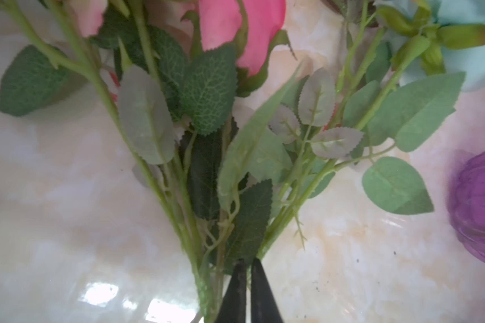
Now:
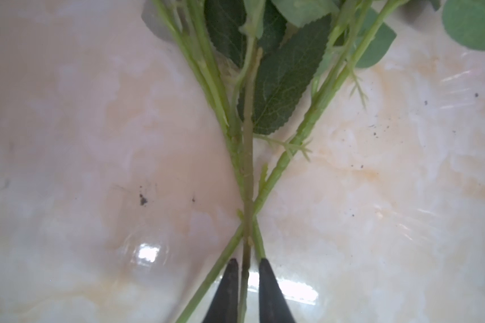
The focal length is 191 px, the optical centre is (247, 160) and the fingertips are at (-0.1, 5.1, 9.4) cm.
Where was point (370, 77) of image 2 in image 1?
[315, 242]
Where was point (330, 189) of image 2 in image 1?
out of view
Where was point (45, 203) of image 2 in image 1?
out of view
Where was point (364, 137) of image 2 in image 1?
[308, 291]
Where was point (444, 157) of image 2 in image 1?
[370, 304]
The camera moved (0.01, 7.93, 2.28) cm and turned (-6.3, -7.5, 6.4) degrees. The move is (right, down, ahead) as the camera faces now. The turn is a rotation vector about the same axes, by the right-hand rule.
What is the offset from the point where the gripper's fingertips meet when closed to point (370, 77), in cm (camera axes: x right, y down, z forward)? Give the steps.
Match in image 1: (315, 242)
Lens distortion: small, but non-square pixels can throw off triangulation
Depth by eye ≈ 11.2 cm
Right of the camera ≈ 7.3 cm
Down from the camera ≈ -4.6 cm
Offset = (right, down, depth) - fingertips = (7.3, -4.6, 11.2) - (-0.1, 5.1, 9.4) = (7.4, -9.7, 1.8) cm
Between the fingers? no
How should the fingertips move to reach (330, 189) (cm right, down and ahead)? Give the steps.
Match in image 1: out of view, so can't triangulate
Depth by eye ≈ 11.4 cm
Right of the camera = (x - centre x) × depth / focal length = (330 - 247) × 11.4 / 191 = 5.0 cm
Down from the camera = (y - centre y) × depth / focal length = (189 - 160) × 11.4 / 191 = 1.7 cm
Offset = (right, down, depth) - fingertips = (5.0, 1.7, 11.4) - (-0.1, 5.1, 9.4) = (5.1, -3.4, 2.0) cm
Between the fingers? no
